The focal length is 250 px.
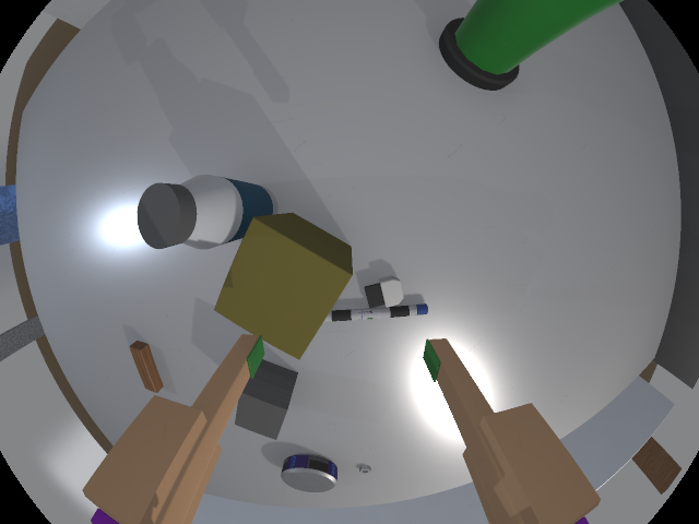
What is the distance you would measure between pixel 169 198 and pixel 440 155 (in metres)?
0.210

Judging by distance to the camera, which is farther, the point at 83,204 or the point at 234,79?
the point at 83,204

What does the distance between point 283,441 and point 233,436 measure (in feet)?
0.272

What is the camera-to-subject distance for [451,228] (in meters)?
0.216

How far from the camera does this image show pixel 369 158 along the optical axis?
0.665ft

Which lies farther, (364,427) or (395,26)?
(364,427)

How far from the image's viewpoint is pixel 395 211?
0.213 m

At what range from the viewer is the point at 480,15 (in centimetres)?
10.5

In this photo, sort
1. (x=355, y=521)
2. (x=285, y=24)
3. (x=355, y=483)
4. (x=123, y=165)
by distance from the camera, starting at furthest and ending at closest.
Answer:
(x=355, y=521), (x=355, y=483), (x=123, y=165), (x=285, y=24)

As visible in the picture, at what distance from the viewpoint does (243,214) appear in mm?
138

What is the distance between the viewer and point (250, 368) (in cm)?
9.6

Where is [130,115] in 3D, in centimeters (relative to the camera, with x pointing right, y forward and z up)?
(-27.3, 18.1, 18.3)

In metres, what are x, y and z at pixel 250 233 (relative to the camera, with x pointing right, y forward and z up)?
(-0.052, 0.122, 0.015)

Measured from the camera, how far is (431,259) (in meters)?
0.222

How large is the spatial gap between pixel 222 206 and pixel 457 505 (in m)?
0.722

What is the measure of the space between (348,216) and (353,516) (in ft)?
2.244

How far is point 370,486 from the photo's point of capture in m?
0.312
